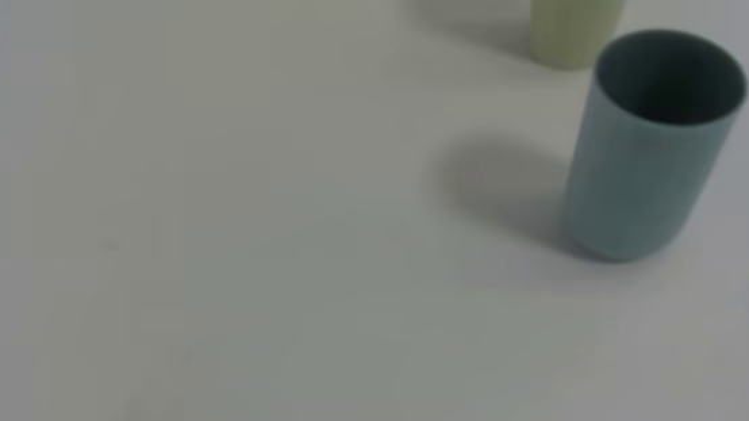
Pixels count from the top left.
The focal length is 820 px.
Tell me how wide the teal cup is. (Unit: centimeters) around 6.7 centimeters
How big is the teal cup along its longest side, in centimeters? around 11.8 centimeters
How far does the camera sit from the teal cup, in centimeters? around 38.3 centimeters
